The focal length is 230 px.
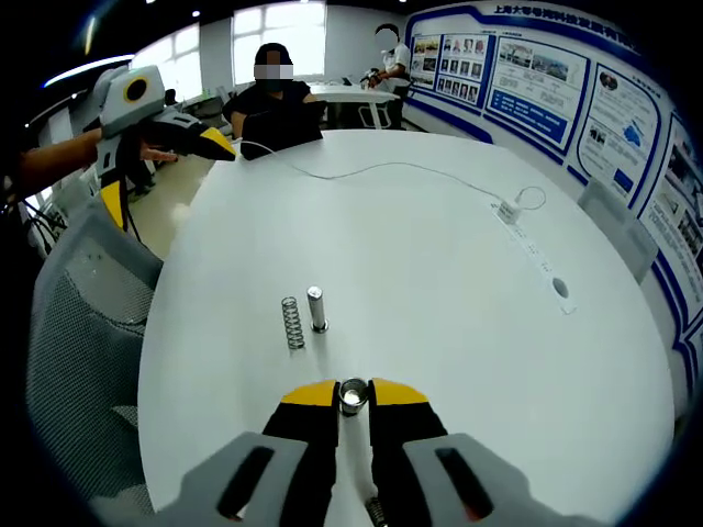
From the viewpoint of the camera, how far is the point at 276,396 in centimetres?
16.9

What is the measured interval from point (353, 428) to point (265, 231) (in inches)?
10.49

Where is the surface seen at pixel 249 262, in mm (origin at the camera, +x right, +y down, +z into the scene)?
(-130, -10, 265)

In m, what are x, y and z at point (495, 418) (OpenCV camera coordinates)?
(0.133, 0.140, 0.156)

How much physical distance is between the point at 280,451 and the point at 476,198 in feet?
1.60

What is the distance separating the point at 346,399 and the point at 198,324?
19.0 centimetres

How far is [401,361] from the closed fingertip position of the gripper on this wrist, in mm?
84

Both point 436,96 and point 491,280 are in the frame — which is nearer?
point 491,280

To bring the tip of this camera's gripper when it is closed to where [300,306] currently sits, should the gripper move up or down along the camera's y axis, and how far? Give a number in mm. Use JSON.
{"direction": "up", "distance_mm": 25}

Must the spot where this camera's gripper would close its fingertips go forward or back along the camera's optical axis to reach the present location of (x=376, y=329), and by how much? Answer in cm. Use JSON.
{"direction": "forward", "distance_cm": 9.3}

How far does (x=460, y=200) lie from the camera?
0.39 metres

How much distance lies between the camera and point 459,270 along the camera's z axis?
0.28 m

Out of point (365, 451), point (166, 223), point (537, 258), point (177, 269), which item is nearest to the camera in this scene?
point (365, 451)

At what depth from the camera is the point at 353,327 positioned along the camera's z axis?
21.9 cm

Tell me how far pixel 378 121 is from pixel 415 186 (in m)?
1.80

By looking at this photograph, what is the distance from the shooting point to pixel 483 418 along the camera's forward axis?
15.8cm

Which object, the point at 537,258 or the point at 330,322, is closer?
the point at 330,322

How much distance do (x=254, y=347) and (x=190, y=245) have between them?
0.672ft

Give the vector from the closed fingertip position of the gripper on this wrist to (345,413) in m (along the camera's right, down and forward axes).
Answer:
(-0.012, 0.055, 0.039)

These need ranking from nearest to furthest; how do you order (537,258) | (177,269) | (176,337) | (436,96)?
1. (176,337)
2. (177,269)
3. (537,258)
4. (436,96)

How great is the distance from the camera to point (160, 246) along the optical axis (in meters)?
1.32

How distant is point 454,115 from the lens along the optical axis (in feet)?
7.90

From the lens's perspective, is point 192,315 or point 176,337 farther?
point 192,315

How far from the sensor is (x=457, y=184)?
1.426ft

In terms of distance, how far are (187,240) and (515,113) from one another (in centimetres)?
270.3

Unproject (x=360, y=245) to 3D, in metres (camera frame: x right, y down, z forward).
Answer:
(0.007, -0.033, 0.293)

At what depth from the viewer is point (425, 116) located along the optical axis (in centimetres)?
303.6
